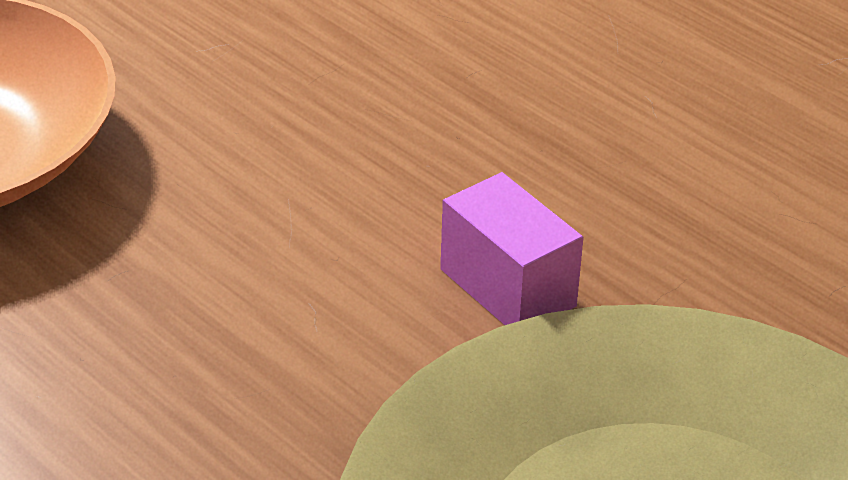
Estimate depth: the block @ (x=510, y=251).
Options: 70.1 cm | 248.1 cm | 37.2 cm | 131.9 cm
70.1 cm
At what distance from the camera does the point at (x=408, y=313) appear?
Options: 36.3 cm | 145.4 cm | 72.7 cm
72.7 cm
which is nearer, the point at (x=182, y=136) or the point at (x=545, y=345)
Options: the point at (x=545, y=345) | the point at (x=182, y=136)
the point at (x=545, y=345)
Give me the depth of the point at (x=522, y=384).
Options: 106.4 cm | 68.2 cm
68.2 cm
